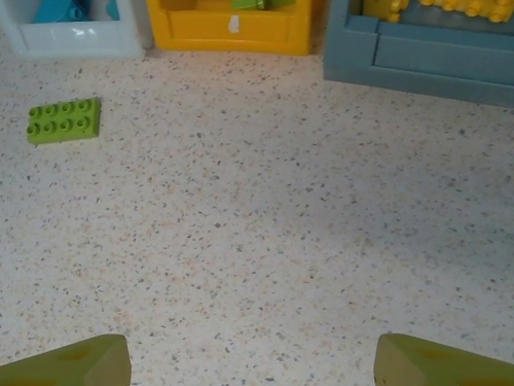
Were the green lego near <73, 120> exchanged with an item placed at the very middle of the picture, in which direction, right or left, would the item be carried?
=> left
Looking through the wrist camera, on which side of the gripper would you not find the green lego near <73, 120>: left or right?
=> right
